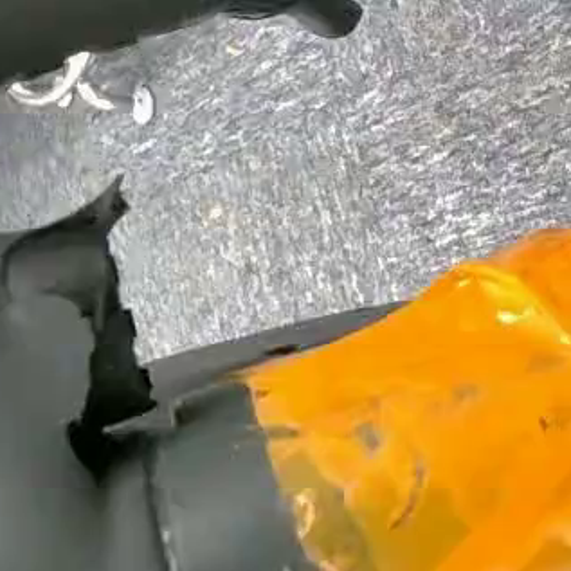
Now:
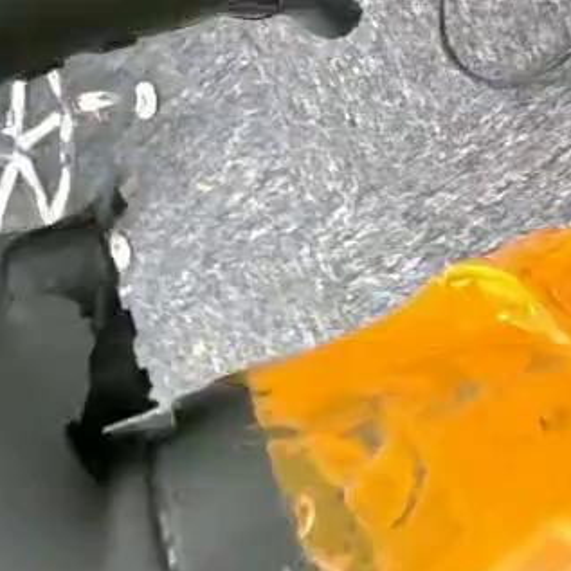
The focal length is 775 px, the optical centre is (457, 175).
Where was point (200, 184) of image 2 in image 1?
[229, 47]
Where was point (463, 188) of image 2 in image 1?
[501, 87]
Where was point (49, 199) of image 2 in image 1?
hidden
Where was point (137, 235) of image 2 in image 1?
[161, 91]
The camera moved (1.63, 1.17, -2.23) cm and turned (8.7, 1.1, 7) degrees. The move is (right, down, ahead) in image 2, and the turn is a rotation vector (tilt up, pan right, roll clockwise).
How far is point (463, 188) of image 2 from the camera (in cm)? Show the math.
Same point in image 1: (501, 87)
Lens distortion: small
Corrected for the turn = (501, 87) rotated by (-8.7, -1.1, -7) degrees = (482, 201)
Parallax in x = 482 − 463 = 19 px
Pixels from centre = 482 − 457 = 25 px
Depth = (focal length × move right − pixels from centre × move ahead) ÷ parallax = (775 × 1.63 − 25 × (-2.23)) ÷ 19 = (1263.25 − (-55.75)) ÷ 19 = 1319 ÷ 19 = 69.4 cm
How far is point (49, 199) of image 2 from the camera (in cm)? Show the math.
Same point in image 1: hidden, so can't triangulate
Depth ≈ 105.6 cm
